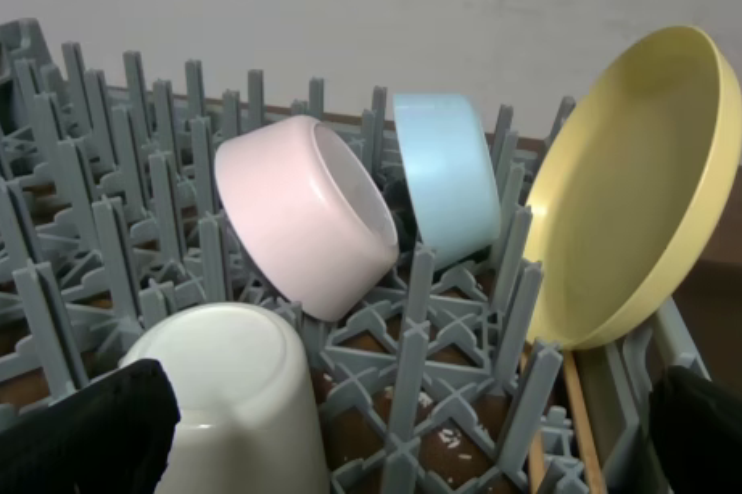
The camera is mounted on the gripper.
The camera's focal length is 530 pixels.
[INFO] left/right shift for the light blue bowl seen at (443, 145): 17 millimeters to the right.
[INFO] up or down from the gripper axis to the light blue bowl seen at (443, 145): Down.
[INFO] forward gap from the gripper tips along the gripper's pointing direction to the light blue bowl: 204 millimeters.
